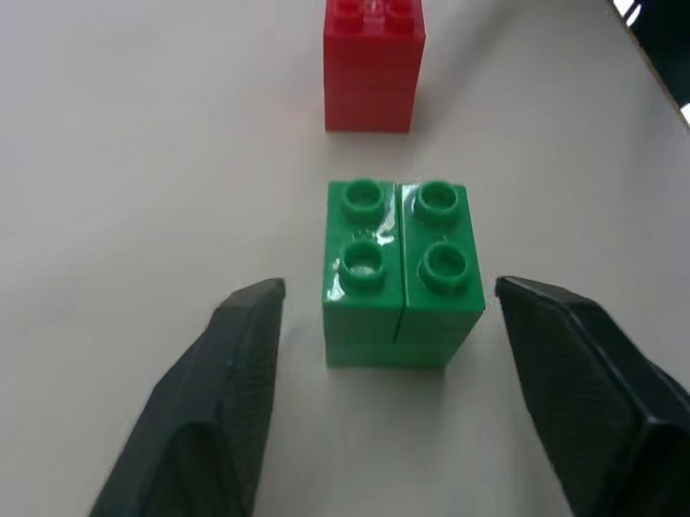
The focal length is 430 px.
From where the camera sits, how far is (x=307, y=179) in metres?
0.145

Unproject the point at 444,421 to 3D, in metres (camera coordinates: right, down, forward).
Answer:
(0.024, 0.039, 0.103)

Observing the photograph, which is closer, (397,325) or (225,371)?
(225,371)

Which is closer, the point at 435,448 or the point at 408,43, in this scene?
the point at 435,448

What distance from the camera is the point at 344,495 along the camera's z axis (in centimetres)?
9.5

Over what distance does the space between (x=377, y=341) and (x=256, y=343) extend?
3.2cm

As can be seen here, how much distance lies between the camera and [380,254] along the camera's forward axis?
0.294 ft

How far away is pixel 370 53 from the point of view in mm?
133

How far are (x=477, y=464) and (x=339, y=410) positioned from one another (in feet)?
0.113

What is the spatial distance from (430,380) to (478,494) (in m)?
0.028

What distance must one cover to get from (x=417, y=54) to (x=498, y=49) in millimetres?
71

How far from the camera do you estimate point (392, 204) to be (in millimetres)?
100

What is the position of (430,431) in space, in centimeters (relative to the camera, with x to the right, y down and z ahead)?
(2.1, 4.1, 10.2)

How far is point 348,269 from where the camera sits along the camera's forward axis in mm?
85

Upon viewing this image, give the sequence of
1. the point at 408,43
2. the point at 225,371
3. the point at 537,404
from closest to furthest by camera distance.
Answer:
the point at 225,371 < the point at 537,404 < the point at 408,43

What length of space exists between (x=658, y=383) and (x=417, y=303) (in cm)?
4.0

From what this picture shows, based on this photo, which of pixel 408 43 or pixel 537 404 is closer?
pixel 537 404

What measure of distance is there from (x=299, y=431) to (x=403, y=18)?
0.122 meters

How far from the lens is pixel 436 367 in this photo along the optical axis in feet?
0.363

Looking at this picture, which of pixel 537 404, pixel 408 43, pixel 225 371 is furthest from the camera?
pixel 408 43

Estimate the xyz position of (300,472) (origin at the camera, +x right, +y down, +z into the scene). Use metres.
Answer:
(-0.010, 0.049, 0.097)

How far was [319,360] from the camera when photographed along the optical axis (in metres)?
0.112

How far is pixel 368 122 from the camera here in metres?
0.156
